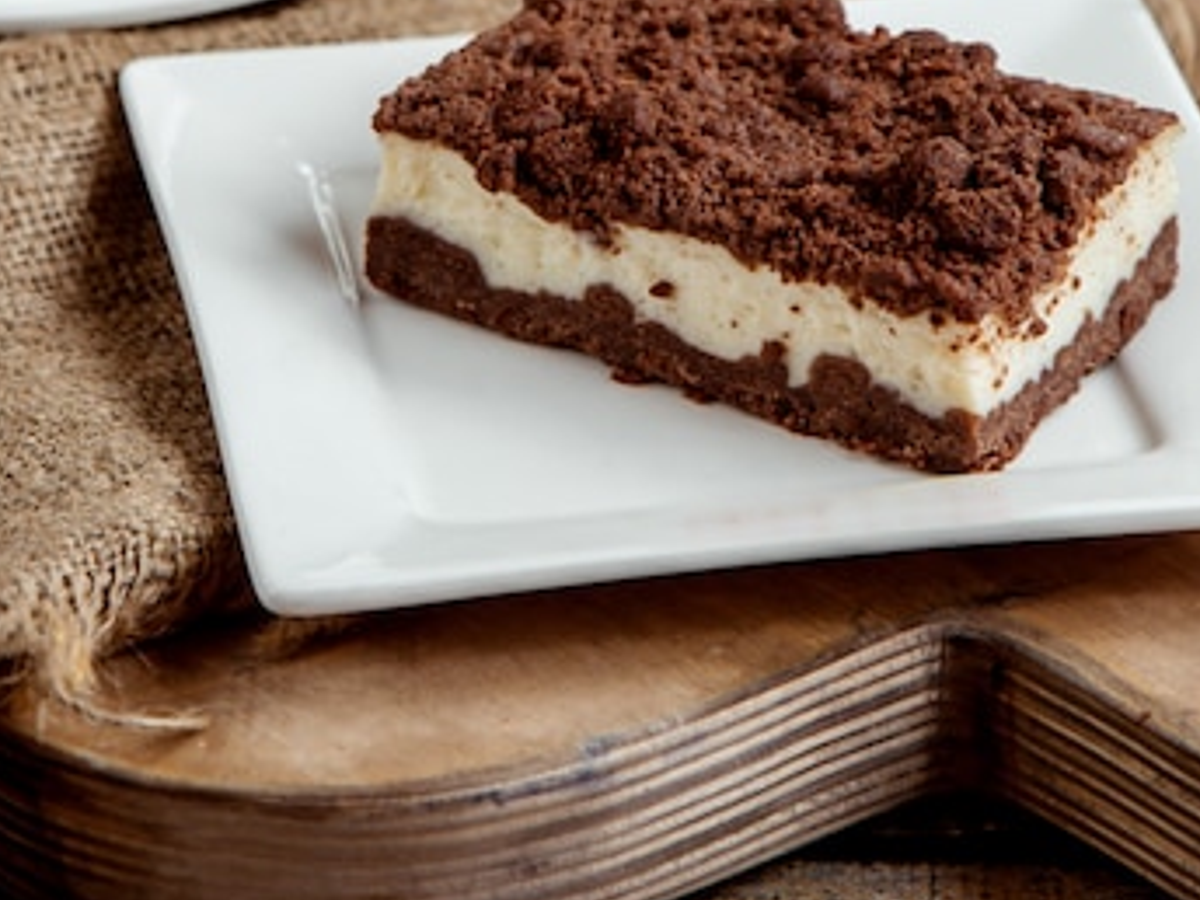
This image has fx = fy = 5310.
Along the viewing direction, how far away is the cake slice with chocolate crumbs at (779, 211)? Give it in metres. 0.649 m
